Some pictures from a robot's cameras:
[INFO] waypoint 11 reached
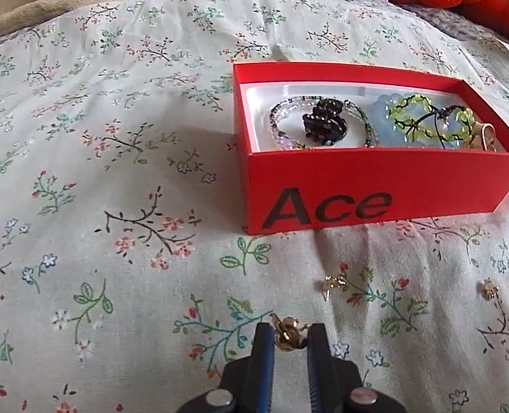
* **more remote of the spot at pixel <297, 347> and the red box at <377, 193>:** the red box at <377, 193>
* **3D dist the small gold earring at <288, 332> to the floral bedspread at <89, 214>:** 129 mm
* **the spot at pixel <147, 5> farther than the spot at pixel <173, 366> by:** 241 mm
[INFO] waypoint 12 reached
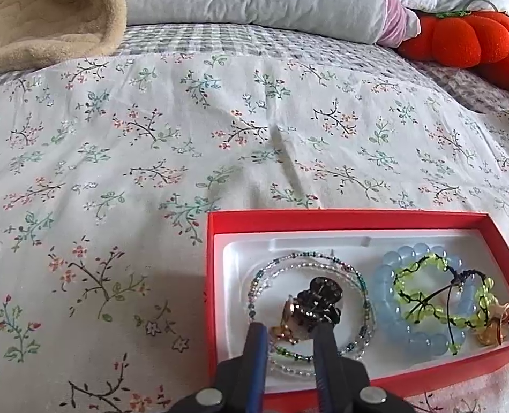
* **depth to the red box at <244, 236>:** 168 mm
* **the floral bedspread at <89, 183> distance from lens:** 259 mm
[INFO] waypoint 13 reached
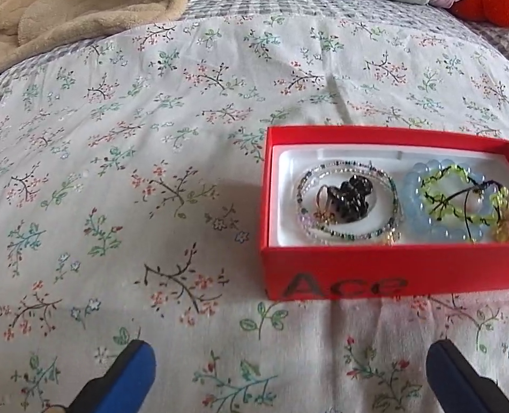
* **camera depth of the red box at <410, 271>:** 153 mm
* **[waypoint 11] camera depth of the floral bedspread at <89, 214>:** 173 mm
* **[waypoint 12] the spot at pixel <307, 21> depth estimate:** 587 mm
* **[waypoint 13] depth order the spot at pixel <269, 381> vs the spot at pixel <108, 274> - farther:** the spot at pixel <108, 274>
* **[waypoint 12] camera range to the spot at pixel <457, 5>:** 611 mm
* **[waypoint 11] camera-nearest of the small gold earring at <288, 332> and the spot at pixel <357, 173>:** the small gold earring at <288, 332>
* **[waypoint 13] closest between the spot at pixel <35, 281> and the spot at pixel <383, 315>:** the spot at pixel <383, 315>
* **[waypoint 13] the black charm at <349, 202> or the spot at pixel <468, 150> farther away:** the spot at pixel <468, 150>
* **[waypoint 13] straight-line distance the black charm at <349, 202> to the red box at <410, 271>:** 49 mm
